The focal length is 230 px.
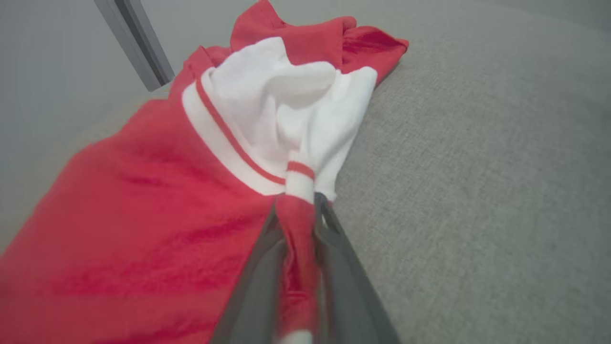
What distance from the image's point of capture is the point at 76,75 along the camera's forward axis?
1.214 ft

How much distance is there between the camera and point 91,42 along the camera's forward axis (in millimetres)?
370

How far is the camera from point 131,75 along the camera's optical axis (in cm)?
44.2

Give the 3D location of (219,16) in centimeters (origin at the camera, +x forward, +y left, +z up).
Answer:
(51.8, 19.8, 37.7)

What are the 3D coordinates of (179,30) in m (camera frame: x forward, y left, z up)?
(0.474, 0.265, 0.318)

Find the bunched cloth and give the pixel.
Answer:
[298, 210]

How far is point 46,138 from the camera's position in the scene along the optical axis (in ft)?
1.208

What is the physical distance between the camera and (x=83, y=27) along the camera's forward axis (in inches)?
13.94

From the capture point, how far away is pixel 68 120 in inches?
15.17

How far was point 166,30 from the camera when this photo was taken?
457 millimetres

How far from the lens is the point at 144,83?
0.469m
